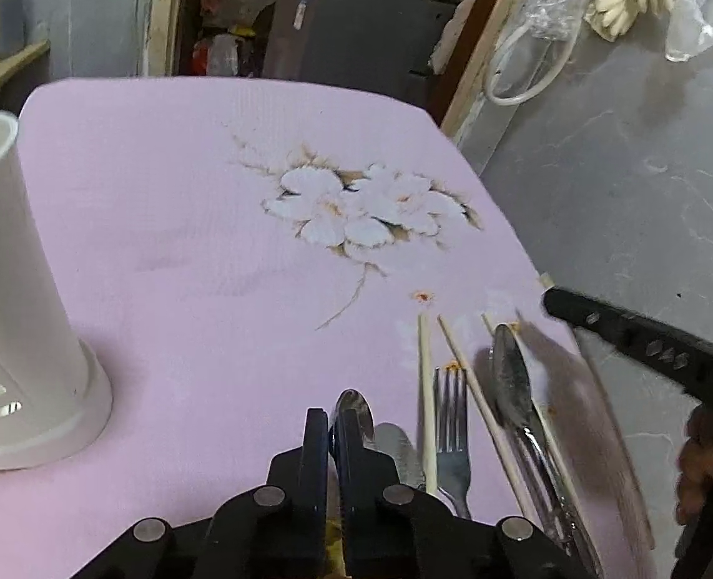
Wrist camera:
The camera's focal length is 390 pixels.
Q: distance camera pixel (92, 166)
[A] 23.2 centimetres
[B] 32.7 centimetres
[C] 46.0 centimetres
[D] 64.8 centimetres
A: [A] 23.2 centimetres
Q: distance camera pixel (135, 238)
[A] 20.4 centimetres
[B] 33.6 centimetres
A: [A] 20.4 centimetres
Q: distance camera pixel (381, 412)
[A] 18.0 centimetres
[B] 10.7 centimetres
A: [A] 18.0 centimetres
Q: distance camera pixel (188, 60)
[A] 64.8 centimetres
[B] 121.5 centimetres
[C] 426.6 centimetres
[D] 227.7 centimetres
A: [B] 121.5 centimetres
